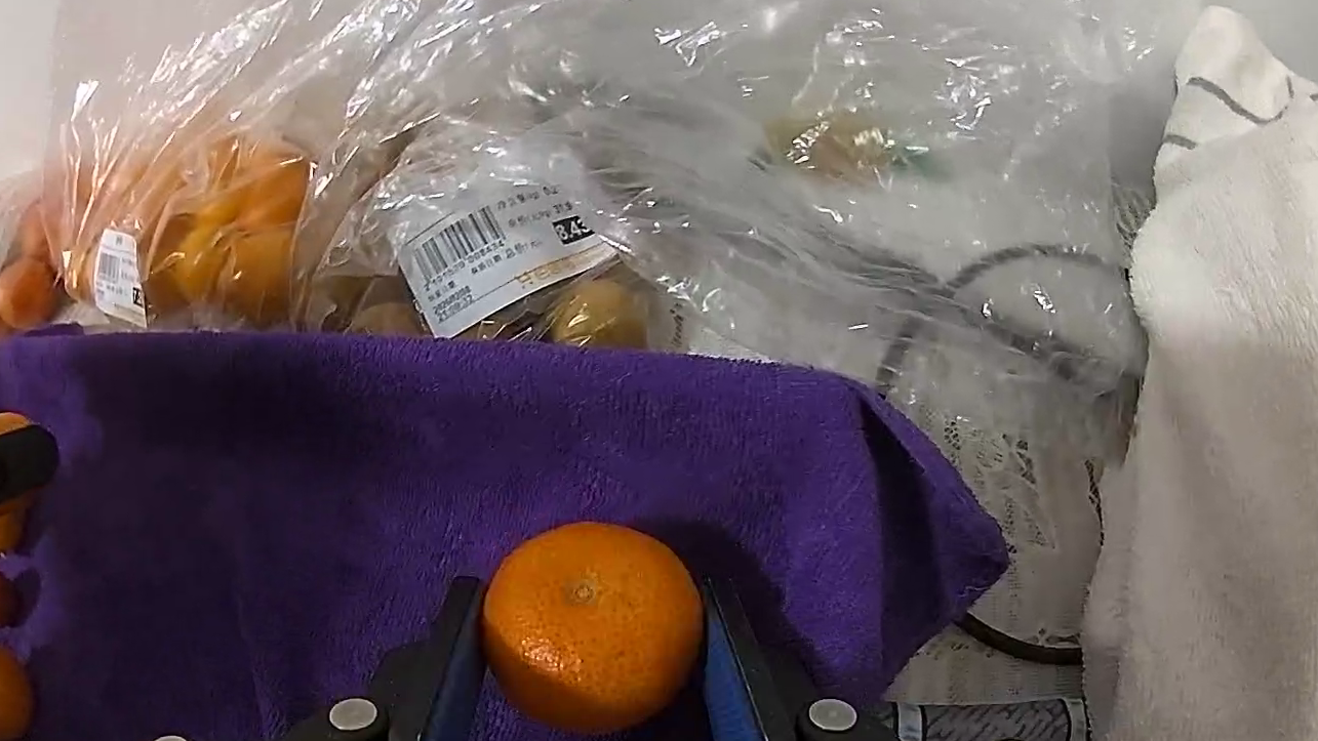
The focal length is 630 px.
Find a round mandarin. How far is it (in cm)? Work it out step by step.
Location: (592, 627)
Opposite edges: (483, 607), (699, 650)
Size in the image = sqrt((699 - 483)^2 + (650 - 607)^2) = 220 px
Actual size: about 3.7 cm
Depth = focal length * actual size / size in the image = 630 * 3.7 / 220 = 10.6 cm
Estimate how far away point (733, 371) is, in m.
0.117
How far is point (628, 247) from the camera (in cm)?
14.2
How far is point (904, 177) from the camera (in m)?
0.154
